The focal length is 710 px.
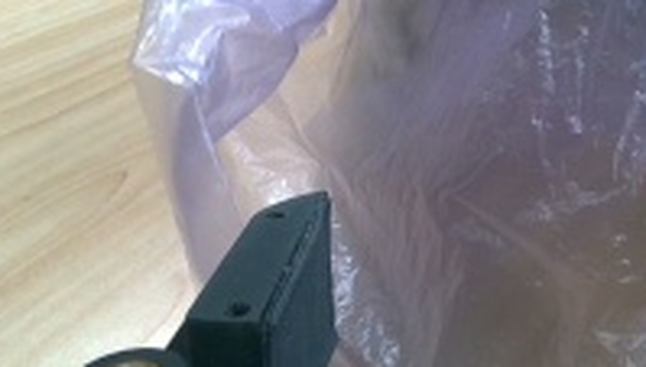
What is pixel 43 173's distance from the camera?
0.359m

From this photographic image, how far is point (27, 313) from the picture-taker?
0.309m

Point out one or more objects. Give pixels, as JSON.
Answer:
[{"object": "crinkled bag", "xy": [592, 99]}]

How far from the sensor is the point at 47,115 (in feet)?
1.261

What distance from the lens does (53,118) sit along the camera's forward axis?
1.256 feet

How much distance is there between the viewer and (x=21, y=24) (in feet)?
1.391

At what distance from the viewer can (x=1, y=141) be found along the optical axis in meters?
0.366

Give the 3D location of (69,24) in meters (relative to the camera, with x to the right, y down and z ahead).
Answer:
(-0.142, -0.090, 0.434)

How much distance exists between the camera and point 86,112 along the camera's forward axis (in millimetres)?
392

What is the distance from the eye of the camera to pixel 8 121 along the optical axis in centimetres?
37.5
